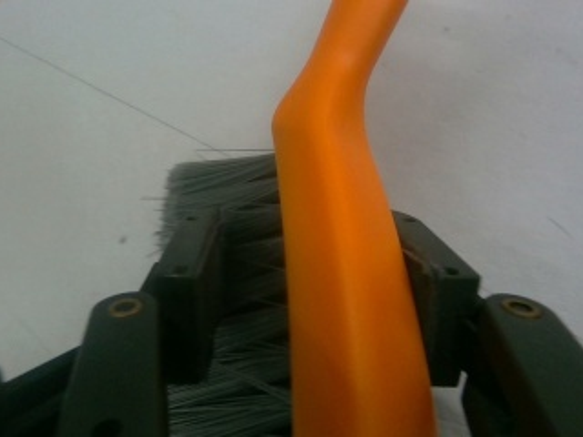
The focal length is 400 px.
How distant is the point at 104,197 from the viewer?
15.1 cm

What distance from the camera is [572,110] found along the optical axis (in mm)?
129

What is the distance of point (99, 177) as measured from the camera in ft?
0.510

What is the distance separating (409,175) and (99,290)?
0.113 meters

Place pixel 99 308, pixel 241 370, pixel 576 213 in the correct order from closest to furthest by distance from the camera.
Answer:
pixel 99 308 < pixel 241 370 < pixel 576 213

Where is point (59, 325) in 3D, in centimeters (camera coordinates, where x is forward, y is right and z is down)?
(13.2, -8.1, 3.7)

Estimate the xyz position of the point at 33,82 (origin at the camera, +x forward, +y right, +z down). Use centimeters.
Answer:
(18.9, -13.0, -6.8)

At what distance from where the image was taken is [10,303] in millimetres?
140

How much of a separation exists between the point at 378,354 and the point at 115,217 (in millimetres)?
115

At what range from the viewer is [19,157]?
0.555 ft

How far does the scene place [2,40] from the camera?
0.209 meters

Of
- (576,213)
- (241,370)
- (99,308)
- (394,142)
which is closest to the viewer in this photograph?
(99,308)

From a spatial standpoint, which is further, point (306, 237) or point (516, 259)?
point (516, 259)

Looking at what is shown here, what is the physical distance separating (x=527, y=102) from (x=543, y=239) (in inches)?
1.84

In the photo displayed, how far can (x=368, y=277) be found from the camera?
0.249 ft

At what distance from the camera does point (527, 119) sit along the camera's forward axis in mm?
130

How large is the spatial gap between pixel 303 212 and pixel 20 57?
205mm

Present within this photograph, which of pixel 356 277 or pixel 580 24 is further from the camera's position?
pixel 580 24

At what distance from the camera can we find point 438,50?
14.8 cm

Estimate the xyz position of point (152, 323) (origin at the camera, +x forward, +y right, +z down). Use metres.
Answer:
(0.062, -0.023, 0.017)

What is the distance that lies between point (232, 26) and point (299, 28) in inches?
1.25

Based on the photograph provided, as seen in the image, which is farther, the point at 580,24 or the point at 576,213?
the point at 580,24

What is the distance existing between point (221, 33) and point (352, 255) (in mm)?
140
